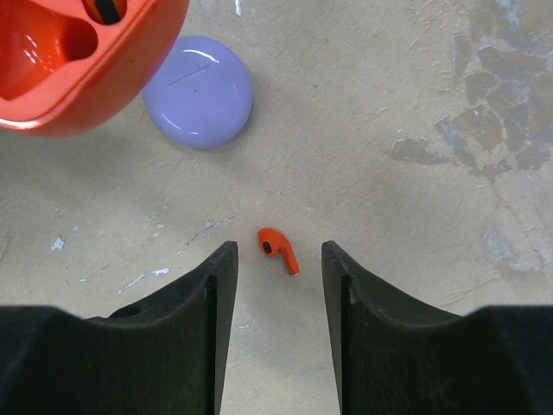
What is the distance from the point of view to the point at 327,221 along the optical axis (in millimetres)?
186

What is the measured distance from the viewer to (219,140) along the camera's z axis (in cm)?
15.6

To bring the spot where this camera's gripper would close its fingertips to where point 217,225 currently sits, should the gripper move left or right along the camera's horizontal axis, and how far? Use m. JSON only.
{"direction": "left", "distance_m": 0.033}

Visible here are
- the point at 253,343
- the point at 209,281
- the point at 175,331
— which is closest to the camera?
the point at 175,331

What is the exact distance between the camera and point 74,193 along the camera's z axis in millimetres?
171

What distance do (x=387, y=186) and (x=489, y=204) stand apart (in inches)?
2.45

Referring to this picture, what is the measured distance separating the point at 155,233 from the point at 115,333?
0.464 feet

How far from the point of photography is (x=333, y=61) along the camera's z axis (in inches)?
6.73

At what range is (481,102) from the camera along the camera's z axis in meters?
0.18

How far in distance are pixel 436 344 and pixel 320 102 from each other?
5.83 inches

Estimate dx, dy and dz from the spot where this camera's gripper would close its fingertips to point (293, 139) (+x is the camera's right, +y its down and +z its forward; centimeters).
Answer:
(0.7, -5.3, 2.6)

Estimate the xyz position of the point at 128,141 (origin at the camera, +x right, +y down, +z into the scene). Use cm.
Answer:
(-7.7, -3.5, 16.9)

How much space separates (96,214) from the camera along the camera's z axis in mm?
174

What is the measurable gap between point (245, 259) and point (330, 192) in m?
0.06

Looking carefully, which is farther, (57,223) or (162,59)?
(57,223)

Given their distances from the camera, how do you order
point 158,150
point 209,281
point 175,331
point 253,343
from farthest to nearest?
point 253,343 > point 158,150 > point 209,281 > point 175,331

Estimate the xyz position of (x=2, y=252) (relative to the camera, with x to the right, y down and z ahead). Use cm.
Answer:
(-14.5, 2.1, 17.3)

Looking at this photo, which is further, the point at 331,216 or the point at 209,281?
the point at 331,216

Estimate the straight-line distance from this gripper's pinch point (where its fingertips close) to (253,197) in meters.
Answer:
0.04

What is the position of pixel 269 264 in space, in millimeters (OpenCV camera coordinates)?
(-7, 29, 187)

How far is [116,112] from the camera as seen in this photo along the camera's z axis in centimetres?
7.5

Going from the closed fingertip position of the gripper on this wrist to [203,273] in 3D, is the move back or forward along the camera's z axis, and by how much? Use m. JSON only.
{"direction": "back", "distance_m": 0.046}

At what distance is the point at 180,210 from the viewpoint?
0.18 meters

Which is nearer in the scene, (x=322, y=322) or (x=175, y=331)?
(x=175, y=331)

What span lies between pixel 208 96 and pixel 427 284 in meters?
0.16

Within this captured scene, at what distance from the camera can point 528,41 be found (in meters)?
0.18

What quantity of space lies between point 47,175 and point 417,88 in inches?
7.66
